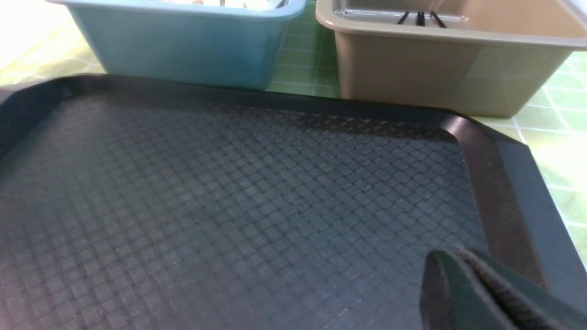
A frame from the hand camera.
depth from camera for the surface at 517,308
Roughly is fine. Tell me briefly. 8 cm from the camera.
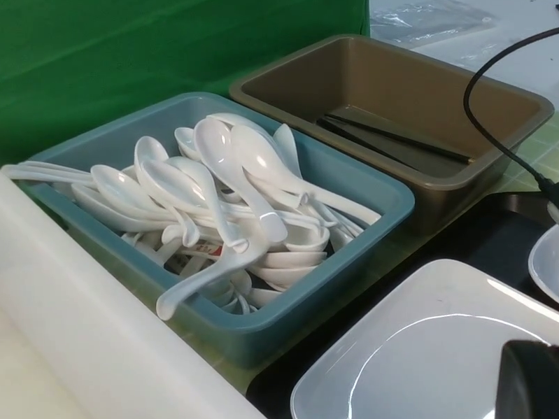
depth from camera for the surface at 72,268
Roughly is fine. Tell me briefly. 40 cm from the camera.
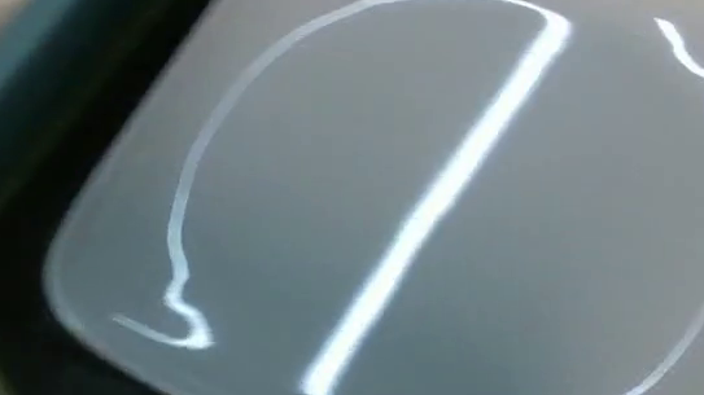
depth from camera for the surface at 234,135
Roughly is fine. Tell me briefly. 44 cm from the camera.
